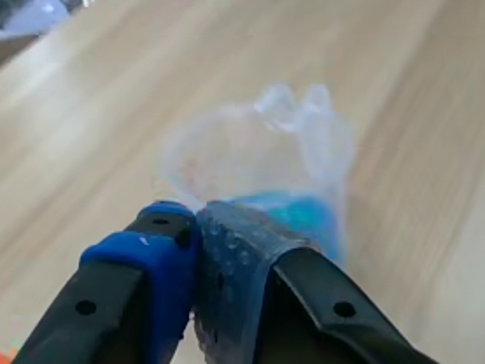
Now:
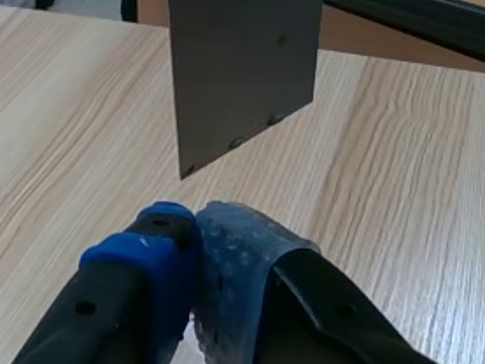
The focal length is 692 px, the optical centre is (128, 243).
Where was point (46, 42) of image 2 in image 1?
[178, 8]
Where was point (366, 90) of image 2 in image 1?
[449, 8]
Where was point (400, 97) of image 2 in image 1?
[479, 9]
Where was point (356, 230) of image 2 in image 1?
[426, 100]
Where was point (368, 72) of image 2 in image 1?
out of view
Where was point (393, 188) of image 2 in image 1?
[463, 71]
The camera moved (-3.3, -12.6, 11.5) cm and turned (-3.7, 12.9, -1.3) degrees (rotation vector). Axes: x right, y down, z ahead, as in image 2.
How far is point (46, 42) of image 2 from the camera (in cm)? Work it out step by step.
Match in image 1: (178, 8)
Lens distortion: small
Without the rotation = (178, 8) rotated by (3.7, -12.9, 1.3) degrees = (27, -46)
Parallax in y = -46 - 42 = -88 px
Pixels from centre = -46 - 243 = -289 px
Depth = (focal length * move down - pixels from centre * move ahead) / parallax = (692 * (-12.6) - (-289) * 11.5) / (-88) = (-8719.2 - (-3323.5)) / (-88) = -5395.7 / (-88) = 61.3 cm
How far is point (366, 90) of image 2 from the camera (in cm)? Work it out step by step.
Match in image 1: (449, 8)
Lens distortion: small
Without the rotation = (449, 8) rotated by (3.7, -12.9, 1.3) degrees = (285, -18)
Parallax in y = -18 - 90 = -108 px
Pixels from centre = -18 - 243 = -261 px
Depth = (focal length * move down - pixels from centre * move ahead) / parallax = (692 * (-12.6) - (-261) * 11.5) / (-108) = (-8719.2 - (-3001.5)) / (-108) = -5717.7 / (-108) = 52.9 cm
